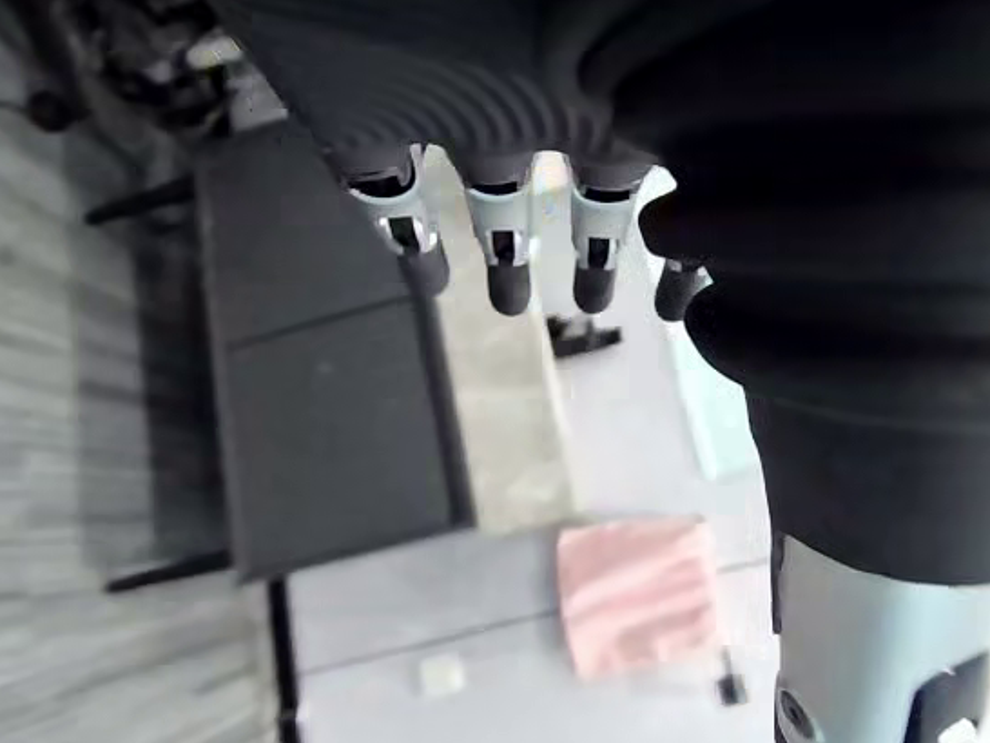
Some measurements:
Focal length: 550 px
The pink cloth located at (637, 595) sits 112.7 cm from the camera.
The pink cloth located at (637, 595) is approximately 32.1 cm in width.
